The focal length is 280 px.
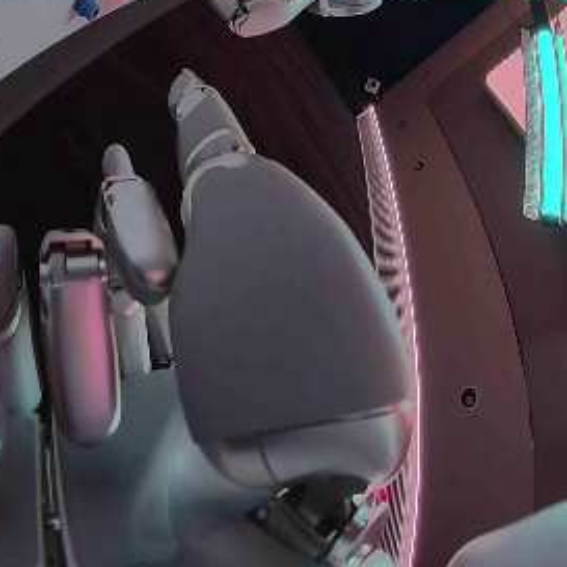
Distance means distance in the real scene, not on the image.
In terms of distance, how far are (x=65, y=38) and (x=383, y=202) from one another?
2.50 m

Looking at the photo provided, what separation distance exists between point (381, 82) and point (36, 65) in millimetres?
3028

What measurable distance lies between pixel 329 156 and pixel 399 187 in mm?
864

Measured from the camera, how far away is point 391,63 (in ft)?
7.82

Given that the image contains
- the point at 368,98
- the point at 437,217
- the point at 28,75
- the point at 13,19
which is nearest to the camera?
the point at 13,19

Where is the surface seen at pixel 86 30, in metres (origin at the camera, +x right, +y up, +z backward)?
(-0.231, 0.248, -0.218)

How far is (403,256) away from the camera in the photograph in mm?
2173

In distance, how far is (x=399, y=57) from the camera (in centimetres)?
234.1

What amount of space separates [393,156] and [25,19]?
272.8 centimetres

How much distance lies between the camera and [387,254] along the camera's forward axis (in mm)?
2252

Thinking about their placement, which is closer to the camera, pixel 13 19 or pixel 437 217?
pixel 13 19

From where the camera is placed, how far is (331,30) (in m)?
2.10

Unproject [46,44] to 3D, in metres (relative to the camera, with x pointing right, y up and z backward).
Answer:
(-0.214, 0.175, -0.150)

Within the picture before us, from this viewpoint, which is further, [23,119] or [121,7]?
[121,7]

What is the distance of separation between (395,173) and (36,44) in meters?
2.63

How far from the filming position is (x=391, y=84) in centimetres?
254.3

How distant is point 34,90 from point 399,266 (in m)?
2.31

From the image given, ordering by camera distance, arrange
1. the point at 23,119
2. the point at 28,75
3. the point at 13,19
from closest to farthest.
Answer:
the point at 13,19
the point at 28,75
the point at 23,119

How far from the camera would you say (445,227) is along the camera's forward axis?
1950mm

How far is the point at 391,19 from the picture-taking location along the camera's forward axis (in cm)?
207.3

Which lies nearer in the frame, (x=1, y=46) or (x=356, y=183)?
(x=1, y=46)

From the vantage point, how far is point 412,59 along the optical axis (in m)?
2.36

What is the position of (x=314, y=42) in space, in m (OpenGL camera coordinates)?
(0.387, 1.673, -2.141)
